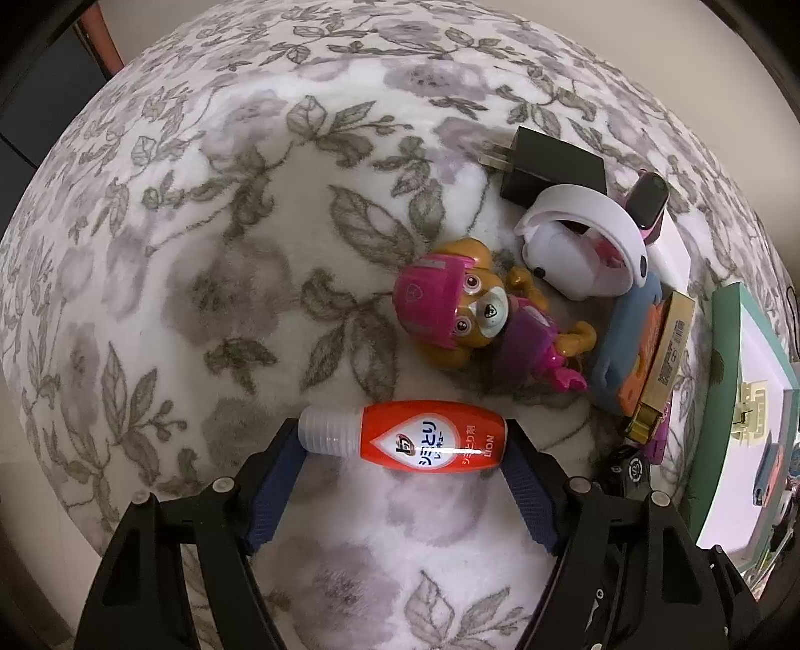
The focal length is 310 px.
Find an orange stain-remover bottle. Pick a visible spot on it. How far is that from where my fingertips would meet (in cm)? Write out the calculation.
Where the fingertips would meet: at (398, 423), depth ≈ 13.1 cm
Orange stain-remover bottle: at (429, 436), depth ≈ 9.9 cm
Forward = object depth − fingertip depth = 9.9 − 13.1 = -3.2 cm
Right of the fingertips ≈ 1.0 cm
Down from the fingertips ≈ -0.4 cm
Total distance = √(forward² + right² + down²) = √((-3.2)² + 1.0² + (-0.4)²) = 3.4 cm
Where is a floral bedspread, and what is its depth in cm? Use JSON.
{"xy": [204, 251], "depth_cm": 12.5}
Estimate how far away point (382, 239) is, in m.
0.130
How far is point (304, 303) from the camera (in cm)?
12.4
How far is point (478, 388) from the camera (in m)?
0.122
